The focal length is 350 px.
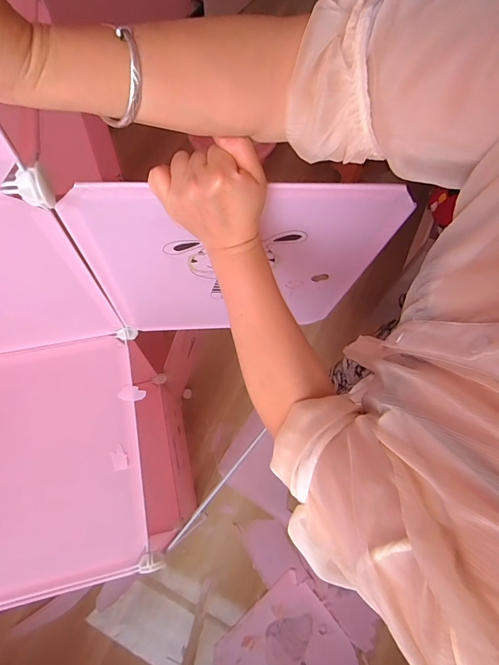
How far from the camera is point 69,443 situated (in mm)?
548

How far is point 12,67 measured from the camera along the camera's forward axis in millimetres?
185

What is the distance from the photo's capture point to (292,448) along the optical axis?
0.28 meters

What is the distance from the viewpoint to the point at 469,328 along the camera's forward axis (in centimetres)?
21.9

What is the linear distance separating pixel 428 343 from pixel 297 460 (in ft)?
0.43

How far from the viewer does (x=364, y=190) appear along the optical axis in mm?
333

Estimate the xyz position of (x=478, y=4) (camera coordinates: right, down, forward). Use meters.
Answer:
(0.114, -0.164, 0.176)

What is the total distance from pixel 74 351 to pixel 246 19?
0.54 meters

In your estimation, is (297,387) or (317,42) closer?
(317,42)

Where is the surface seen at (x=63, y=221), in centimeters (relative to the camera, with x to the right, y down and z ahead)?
(-17.5, -10.5, 33.3)

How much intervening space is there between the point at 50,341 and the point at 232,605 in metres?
1.32

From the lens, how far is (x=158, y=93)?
0.22 meters

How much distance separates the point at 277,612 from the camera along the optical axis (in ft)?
3.65

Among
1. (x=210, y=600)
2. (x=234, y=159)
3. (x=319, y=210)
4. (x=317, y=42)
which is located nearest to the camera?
(x=317, y=42)

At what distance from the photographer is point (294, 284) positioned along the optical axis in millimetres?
507

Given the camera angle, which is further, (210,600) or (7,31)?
(210,600)

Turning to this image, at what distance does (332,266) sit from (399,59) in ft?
0.94

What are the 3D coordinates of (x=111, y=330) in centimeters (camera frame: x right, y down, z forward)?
(-24.0, -0.4, 61.4)

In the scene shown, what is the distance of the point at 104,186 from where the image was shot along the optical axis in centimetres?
29.4

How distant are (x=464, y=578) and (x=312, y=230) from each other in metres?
0.32

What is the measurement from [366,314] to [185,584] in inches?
48.41

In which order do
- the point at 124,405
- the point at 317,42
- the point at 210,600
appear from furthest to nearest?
1. the point at 210,600
2. the point at 124,405
3. the point at 317,42

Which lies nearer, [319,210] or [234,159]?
[234,159]
